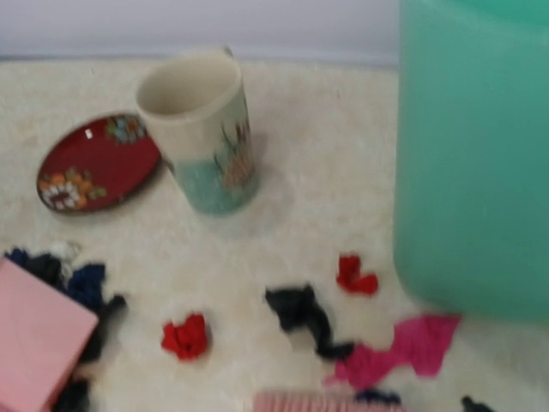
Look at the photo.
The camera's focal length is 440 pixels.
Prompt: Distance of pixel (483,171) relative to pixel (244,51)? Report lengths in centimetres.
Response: 49.5 centimetres.

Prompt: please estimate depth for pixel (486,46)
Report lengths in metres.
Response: 0.143 metres.

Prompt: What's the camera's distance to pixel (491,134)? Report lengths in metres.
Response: 0.175 metres.

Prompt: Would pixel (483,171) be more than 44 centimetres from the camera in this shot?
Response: No.

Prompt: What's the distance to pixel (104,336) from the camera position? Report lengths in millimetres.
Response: 364 millimetres.

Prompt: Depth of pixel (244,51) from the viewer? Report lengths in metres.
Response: 0.622 metres.

